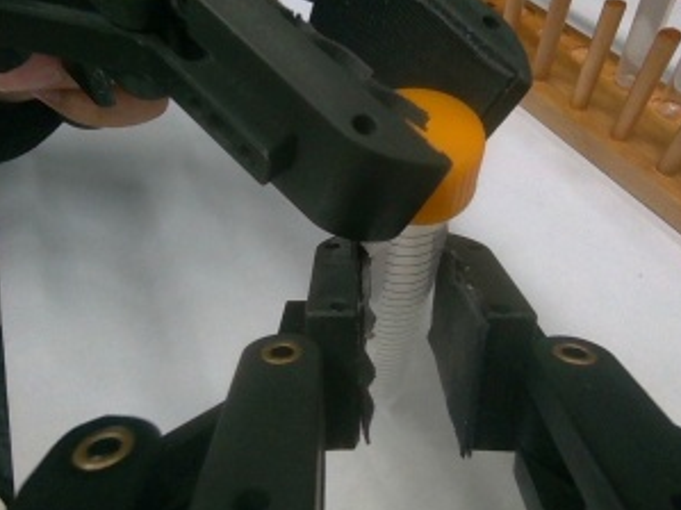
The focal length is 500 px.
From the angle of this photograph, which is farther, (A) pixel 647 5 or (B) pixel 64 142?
(B) pixel 64 142

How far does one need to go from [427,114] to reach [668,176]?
7.80 inches

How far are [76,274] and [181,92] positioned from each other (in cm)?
18.3

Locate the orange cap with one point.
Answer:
[449, 149]

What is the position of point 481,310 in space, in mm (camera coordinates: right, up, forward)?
(21, -8, 74)

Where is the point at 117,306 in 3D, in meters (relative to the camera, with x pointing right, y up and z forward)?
(-0.103, -0.024, 0.230)

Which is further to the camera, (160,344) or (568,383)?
(160,344)

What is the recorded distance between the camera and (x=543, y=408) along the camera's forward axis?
0.215 feet

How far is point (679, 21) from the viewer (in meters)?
0.337

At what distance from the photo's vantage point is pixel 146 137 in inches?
11.67

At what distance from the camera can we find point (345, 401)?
0.252 ft

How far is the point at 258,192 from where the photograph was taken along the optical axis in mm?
266

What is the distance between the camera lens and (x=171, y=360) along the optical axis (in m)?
0.213

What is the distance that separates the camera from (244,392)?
0.062 metres

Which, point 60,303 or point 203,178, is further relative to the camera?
point 203,178

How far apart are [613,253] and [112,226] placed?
0.249m

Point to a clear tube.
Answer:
[399, 276]

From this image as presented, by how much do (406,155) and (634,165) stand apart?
0.701 ft

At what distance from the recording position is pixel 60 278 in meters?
0.241
